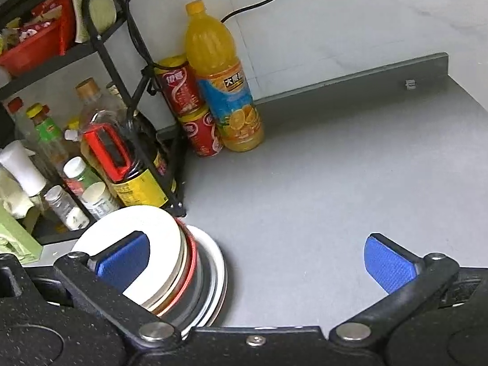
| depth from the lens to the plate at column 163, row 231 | 0.35 m |
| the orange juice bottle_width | 0.08 m |
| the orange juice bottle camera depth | 0.50 m |
